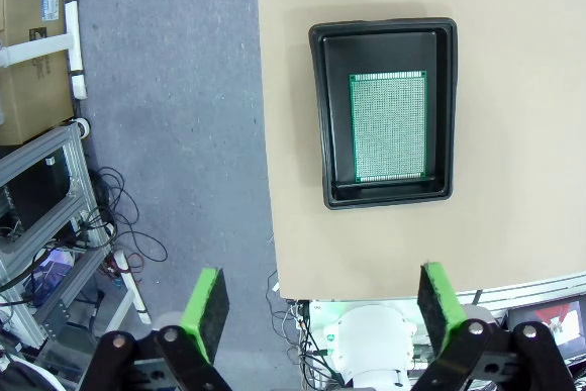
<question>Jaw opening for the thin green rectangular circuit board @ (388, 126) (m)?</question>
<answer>0.077</answer>
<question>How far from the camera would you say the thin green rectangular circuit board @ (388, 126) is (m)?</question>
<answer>0.379</answer>
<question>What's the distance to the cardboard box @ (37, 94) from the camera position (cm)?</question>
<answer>101.6</answer>
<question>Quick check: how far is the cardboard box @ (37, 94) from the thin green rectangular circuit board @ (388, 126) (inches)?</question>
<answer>50.7</answer>
